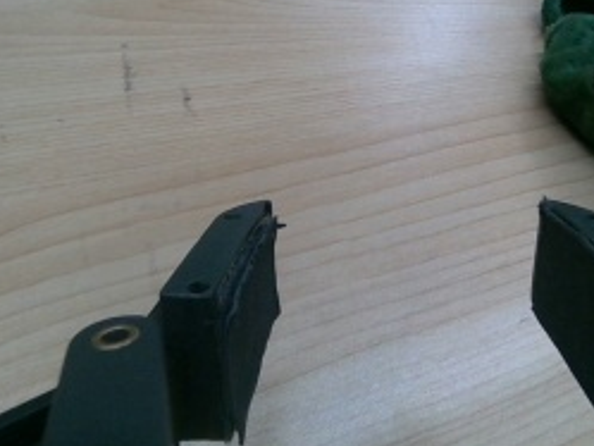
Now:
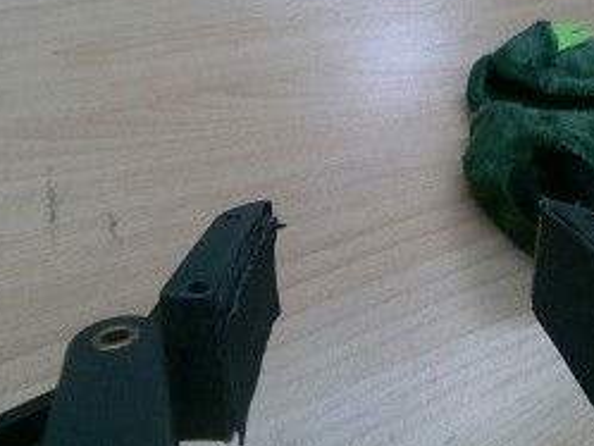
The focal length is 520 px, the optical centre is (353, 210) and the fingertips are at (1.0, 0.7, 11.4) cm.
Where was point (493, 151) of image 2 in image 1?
[574, 54]
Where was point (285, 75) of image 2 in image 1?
out of view
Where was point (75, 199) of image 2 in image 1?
[149, 73]
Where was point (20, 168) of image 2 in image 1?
[96, 41]
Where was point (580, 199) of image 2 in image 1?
out of view
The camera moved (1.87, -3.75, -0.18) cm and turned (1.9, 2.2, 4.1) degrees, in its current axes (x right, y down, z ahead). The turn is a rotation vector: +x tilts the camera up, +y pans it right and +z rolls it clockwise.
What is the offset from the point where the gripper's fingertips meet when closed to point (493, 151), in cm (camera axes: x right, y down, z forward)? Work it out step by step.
In image 1: (574, 54)
Lens distortion: small
Corrected for the turn = (574, 54) rotated by (-1.9, -2.2, -4.1) degrees = (538, 61)
Disparity in y = 61 - 151 = -90 px
Pixels from centre = 61 - 210 = -149 px
Depth = (focal length · move down - pixels from centre · move ahead) / disparity = (520 · (-3.75) - (-149) · (-0.18)) / (-90) = (-1950 - 26.82) / (-90) = -1976.82 / (-90) = 22.0 cm
Right of the camera = (x - centre x) · depth / focal length = (493 - 353) · 22.0 / 520 = 5.9 cm
Down from the camera = (y - centre y) · depth / focal length = (151 - 210) · 22.0 / 520 = -2.5 cm
From the fingertips = (right, down, depth) - fingertips = (5.9, -2.5, 22.0) - (1.0, 0.7, 11.4) = (4.9, -3.2, 10.6) cm
If I closed now, would that point be between the fingertips? no
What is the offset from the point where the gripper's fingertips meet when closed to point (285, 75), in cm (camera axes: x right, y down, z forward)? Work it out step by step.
In image 1: out of view, so can't triangulate
Depth by eye ≈ 26.9 cm
Right of the camera = (x - centre x) · depth / focal length = (285 - 353) · 26.9 / 520 = -3.5 cm
Down from the camera = (y - centre y) · depth / focal length = (75 - 210) · 26.9 / 520 = -7.0 cm
From the fingertips = (right, down, depth) - fingertips = (-3.5, -7.0, 26.9) - (1.0, 0.7, 11.4) = (-4.5, -7.7, 15.5) cm
If I closed now, would that point be between the fingertips? no
